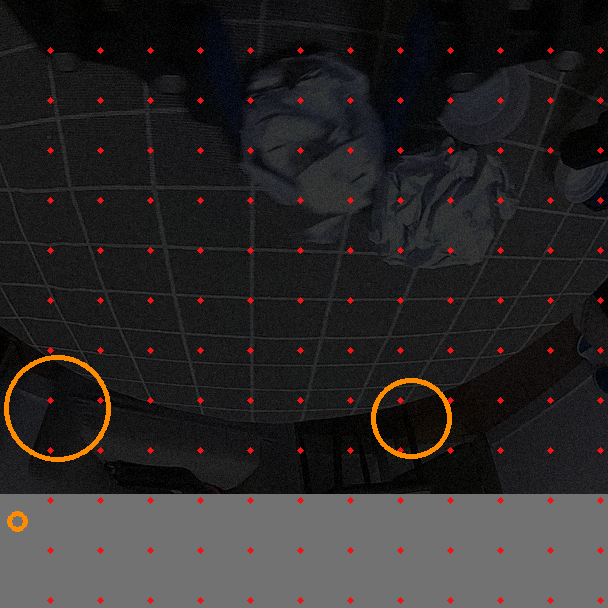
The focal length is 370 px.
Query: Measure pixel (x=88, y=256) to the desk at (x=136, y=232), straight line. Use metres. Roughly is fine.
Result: 0.04 m
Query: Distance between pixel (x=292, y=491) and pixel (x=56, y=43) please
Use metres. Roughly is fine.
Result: 0.97 m
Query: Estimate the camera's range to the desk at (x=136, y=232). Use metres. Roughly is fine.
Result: 0.15 m
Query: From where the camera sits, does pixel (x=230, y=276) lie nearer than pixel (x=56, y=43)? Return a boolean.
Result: false
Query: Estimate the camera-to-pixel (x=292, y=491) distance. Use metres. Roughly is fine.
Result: 0.78 m
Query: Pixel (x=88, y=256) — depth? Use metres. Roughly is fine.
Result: 0.16 m
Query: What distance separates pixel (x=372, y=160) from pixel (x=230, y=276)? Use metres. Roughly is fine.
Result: 0.10 m
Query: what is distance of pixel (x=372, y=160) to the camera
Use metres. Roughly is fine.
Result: 0.11 m
